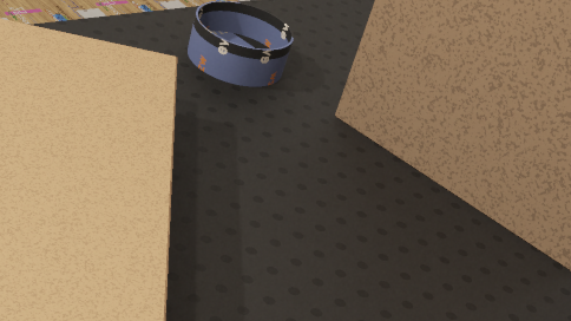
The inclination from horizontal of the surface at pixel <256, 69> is 89°.
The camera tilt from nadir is 59°.
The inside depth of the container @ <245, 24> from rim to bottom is 0.017 m.
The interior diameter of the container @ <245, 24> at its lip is 0.049 m.
